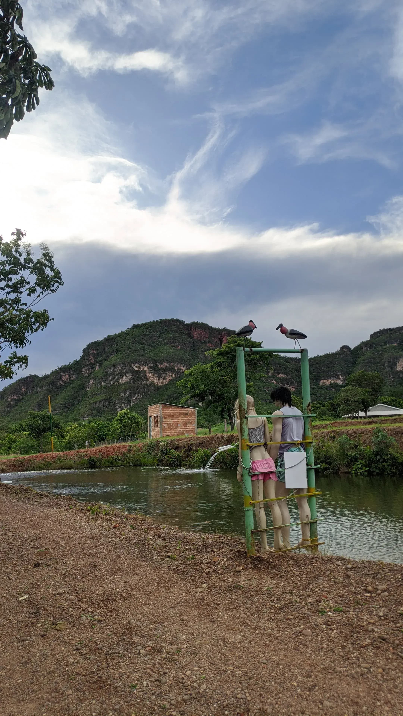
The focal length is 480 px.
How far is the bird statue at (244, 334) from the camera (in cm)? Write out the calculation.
Opposite edges: (235, 335), (252, 320)
True size ≈ 26.2 cm
Apparent size = sqrt((252 - 235)^2 + (335 - 320)^2) = 23 px
Distance from the camera = focal length * true size / apparent size = 480 * 26.2 / 23 = 546.8 cm
